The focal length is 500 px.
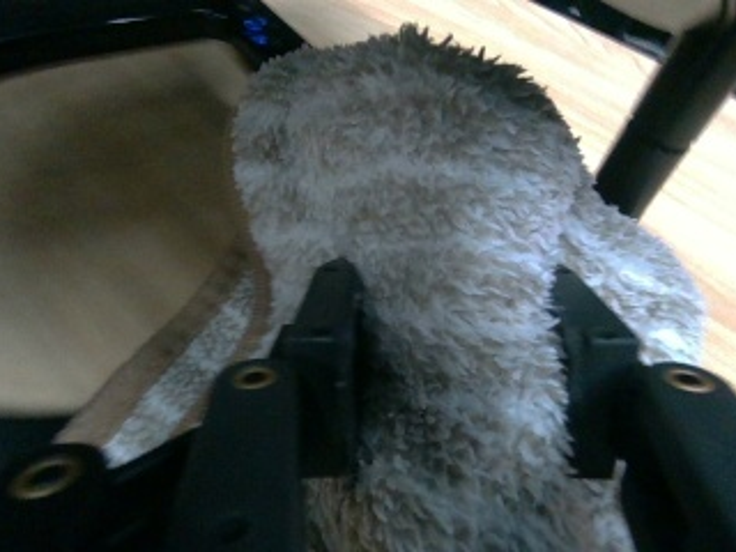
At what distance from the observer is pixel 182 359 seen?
133 mm

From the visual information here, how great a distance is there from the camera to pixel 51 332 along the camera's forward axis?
0.15 meters

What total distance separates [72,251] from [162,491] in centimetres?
13.2

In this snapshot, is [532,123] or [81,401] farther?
[81,401]

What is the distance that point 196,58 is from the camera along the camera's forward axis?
0.825 ft

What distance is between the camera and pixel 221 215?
187mm

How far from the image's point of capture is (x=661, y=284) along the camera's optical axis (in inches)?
4.20

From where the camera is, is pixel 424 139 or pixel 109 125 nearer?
pixel 424 139

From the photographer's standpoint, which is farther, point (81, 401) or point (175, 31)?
point (175, 31)

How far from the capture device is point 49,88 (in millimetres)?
221

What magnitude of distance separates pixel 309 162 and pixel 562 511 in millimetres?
92

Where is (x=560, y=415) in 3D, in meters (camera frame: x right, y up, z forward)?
(0.029, -0.021, 0.075)

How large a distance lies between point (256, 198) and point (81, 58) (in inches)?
6.76

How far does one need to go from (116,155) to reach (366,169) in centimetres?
13.5

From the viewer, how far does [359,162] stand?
113mm

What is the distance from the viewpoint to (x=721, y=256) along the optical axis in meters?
0.21

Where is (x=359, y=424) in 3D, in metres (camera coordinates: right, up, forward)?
(-0.001, -0.025, 0.083)

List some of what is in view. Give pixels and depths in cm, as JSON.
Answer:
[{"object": "grey fluffy cloth", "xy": [422, 173], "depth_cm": 10.3}]
